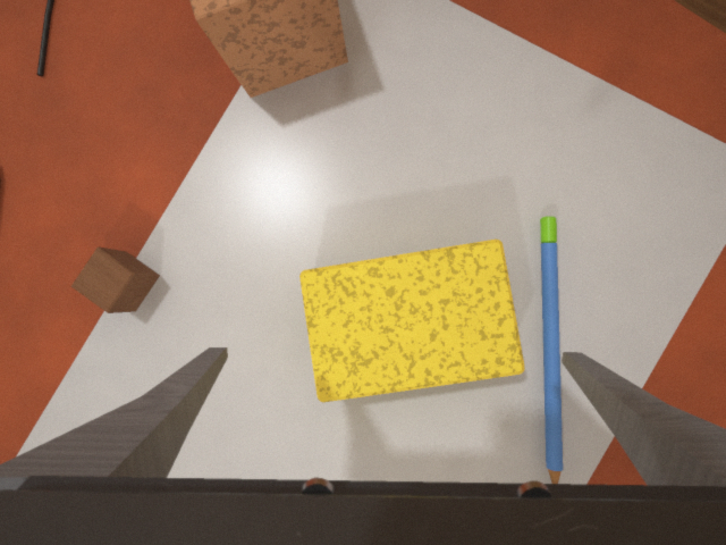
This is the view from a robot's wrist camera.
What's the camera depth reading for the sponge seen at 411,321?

Roughly 19.8 cm from the viewpoint.

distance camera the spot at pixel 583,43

Somewhere near 23.8 cm.

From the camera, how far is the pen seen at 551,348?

It's 22.0 cm away.

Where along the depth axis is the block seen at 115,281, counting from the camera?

Close to 21.9 cm.

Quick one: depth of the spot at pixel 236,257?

I'd estimate 24.2 cm.

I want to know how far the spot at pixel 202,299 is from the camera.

It's 24.2 cm away.

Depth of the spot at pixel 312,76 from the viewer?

It's 24.5 cm away.

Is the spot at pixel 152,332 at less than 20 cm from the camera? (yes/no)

no

